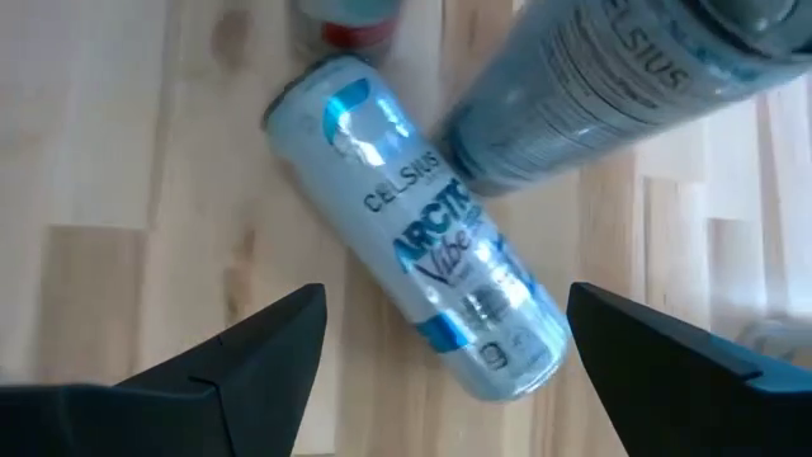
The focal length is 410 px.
Determine the axial distance between the fingertips and the fallen can at pixel <419, 274>. (Unit: cm) A rough figure will do. Reply in plain English.
Answer:
Projected onto the approach axis, the distance from the fingertips to the fallen can at pixel <419, 274> comes to 5 centimetres.
Is the arm lined up on the fallen can at pixel <419, 274>, give or take 0.9 centimetres?
Answer:
no
